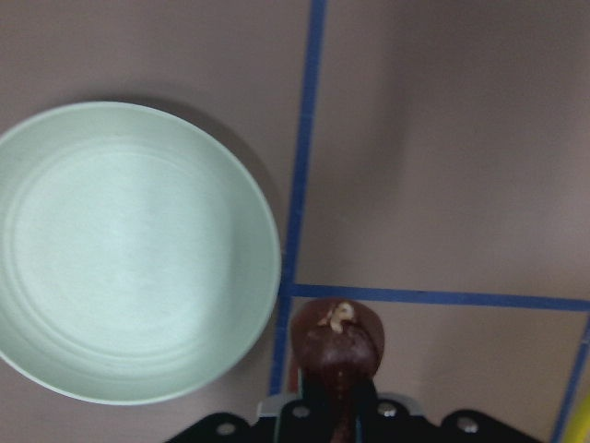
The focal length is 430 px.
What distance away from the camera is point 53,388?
0.280 meters

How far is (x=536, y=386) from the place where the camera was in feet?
1.126

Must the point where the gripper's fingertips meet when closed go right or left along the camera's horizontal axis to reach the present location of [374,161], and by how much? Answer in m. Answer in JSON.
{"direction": "right", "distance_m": 0.039}

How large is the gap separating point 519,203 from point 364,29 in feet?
0.530

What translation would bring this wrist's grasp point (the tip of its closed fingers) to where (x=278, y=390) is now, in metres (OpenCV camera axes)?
(-0.027, 0.071, 0.164)

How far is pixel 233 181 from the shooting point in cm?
27.1

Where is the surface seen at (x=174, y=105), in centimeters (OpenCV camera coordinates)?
(-7.8, -7.2, 26.7)

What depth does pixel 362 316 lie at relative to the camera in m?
0.144

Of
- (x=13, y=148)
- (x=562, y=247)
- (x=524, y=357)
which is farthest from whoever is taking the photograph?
(x=524, y=357)

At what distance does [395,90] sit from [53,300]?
0.266 metres

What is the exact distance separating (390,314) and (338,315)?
187 millimetres

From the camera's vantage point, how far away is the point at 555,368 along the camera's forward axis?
34.0cm

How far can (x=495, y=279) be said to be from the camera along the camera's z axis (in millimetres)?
316

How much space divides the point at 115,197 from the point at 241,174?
0.084 m

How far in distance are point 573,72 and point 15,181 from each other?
36.4cm

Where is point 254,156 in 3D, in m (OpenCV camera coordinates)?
(-0.029, -0.042, 0.279)

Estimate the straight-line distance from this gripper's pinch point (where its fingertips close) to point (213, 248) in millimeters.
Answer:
151

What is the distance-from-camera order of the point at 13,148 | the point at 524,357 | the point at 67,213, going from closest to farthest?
the point at 13,148 < the point at 67,213 < the point at 524,357

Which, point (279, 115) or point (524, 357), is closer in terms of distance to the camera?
point (279, 115)

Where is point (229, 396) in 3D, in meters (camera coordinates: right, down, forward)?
(-0.053, 0.133, 0.323)

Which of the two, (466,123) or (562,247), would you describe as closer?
(466,123)

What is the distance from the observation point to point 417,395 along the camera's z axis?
33.6 centimetres

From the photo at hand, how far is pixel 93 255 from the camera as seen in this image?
28.3 cm

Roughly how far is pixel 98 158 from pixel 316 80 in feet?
0.478

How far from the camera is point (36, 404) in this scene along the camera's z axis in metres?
0.313

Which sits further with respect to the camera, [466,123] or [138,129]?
[466,123]

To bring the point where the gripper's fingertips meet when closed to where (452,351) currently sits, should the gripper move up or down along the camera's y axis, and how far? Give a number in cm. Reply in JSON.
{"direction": "down", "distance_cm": 4.2}
